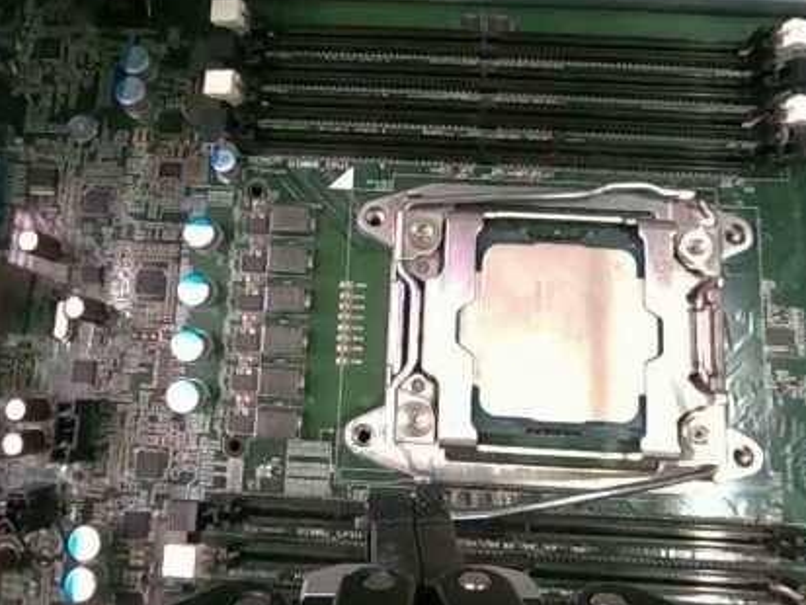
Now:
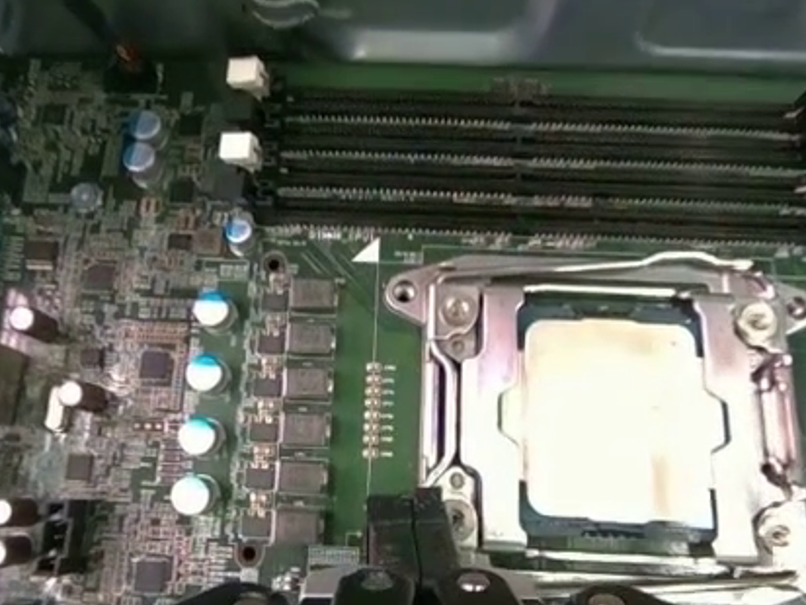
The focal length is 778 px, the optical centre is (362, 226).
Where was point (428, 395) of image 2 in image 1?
[394, 310]
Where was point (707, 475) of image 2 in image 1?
[639, 382]
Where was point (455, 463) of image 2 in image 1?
[417, 370]
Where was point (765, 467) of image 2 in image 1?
[693, 376]
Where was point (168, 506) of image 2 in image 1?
[164, 405]
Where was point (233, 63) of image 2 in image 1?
[215, 3]
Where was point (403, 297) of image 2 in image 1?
[374, 222]
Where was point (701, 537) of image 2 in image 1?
[631, 436]
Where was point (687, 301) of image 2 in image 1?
[633, 227]
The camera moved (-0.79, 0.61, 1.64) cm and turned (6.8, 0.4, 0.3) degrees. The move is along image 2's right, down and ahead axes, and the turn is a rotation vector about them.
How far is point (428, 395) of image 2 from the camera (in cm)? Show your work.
Match in image 1: (394, 310)
Lens distortion: small
With the camera's turn undone = (394, 310) rotated by (-6.8, -0.4, -0.3) degrees = (390, 405)
Shift in x = 390 - 428 = -38 px
Pixels from centre = 390 - 362 = 28 px
Depth = (focal length * move right - pixels from centre * move ahead) / shift = (778 * (-0.79) - 28 * 1.64) / (-38) = (-614.62 - 45.92) / (-38) = -660.54 / (-38) = 17.4 cm
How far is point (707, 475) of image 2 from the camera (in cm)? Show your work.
Match in image 1: (639, 382)
Lens distortion: small
With the camera's turn undone = (639, 382) rotated by (-6.8, -0.4, -0.3) degrees = (643, 479)
Shift in x = 643 - 707 = -64 px
Pixels from centre = 643 - 362 = 281 px
Depth = (focal length * move right - pixels from centre * move ahead) / shift = (778 * (-0.79) - 281 * 1.64) / (-64) = (-614.62 - 460.84) / (-64) = -1075.46 / (-64) = 16.8 cm
